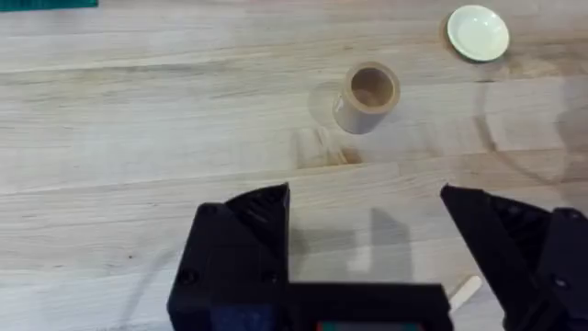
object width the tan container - 5.2 centimetres
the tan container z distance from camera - 35.7 centimetres
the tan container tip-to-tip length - 7.6 centimetres
